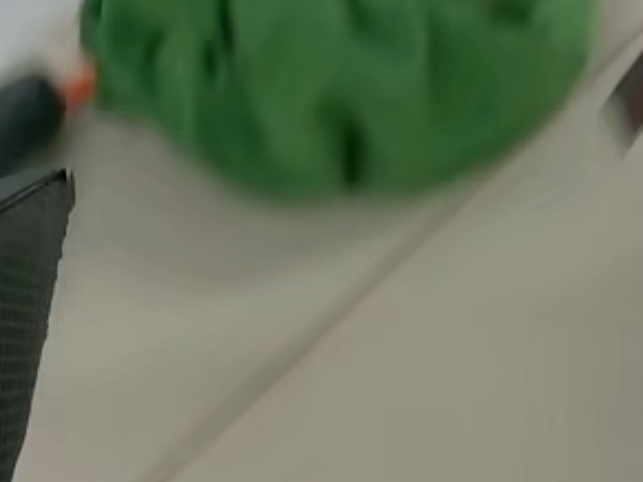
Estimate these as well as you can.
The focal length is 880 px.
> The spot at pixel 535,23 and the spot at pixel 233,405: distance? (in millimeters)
188 mm
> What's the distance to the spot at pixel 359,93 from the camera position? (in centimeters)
29 cm
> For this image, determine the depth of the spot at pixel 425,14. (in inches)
13 in
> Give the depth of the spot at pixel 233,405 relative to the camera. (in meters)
0.30 m
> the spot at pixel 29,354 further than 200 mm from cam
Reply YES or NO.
NO
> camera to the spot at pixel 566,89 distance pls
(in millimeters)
325 mm
